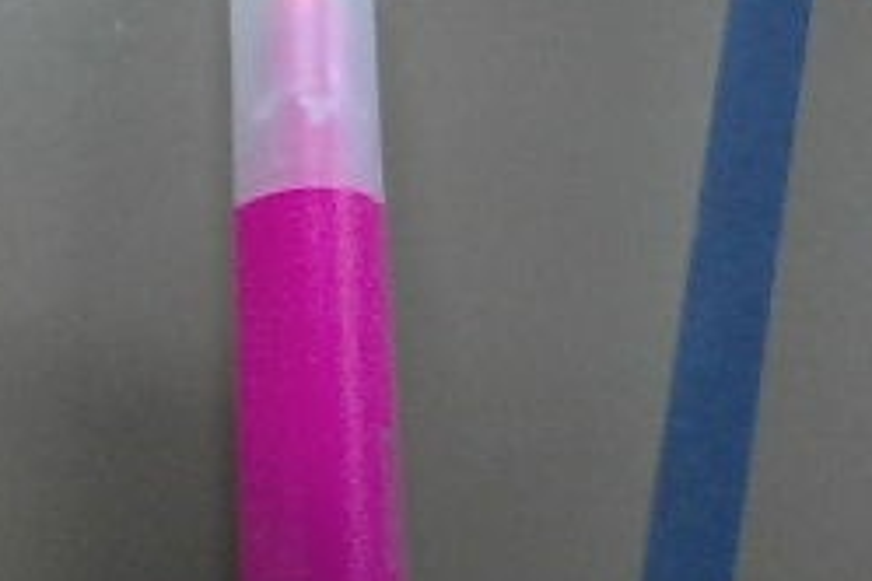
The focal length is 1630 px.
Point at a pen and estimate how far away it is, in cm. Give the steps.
Pixel: (320, 491)
Opposite edges: (240, 442), (394, 435)
Size in the image = √((394 - 240)² + (442 - 435)²) = 154 px
True size ≈ 1.5 cm
Depth = focal length × true size / size in the image = 1630 × 1.5 / 154 = 15.9 cm
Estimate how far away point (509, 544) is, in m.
0.174
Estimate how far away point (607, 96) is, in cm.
18.9
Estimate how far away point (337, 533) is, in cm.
15.1
